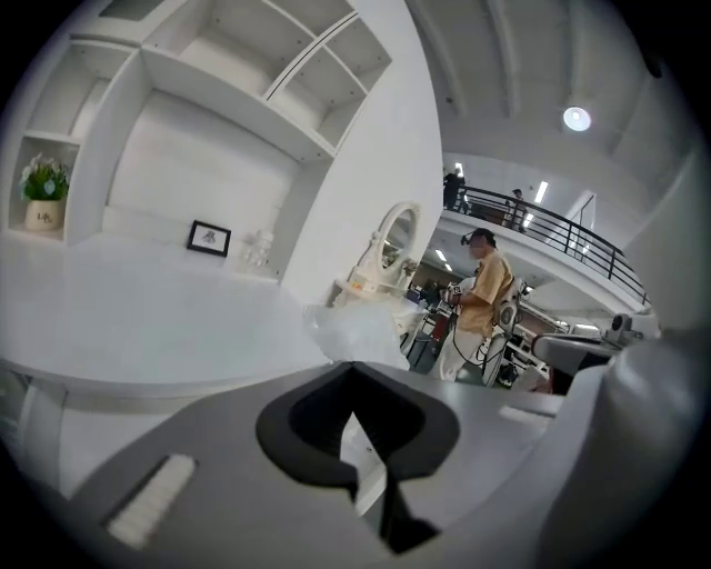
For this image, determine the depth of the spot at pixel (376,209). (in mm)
1129
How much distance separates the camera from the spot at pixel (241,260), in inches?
23.7
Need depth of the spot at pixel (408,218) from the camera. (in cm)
146.9
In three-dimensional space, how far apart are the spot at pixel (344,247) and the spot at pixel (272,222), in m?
0.499
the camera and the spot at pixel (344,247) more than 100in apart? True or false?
False.
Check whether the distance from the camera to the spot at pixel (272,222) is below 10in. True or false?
False.
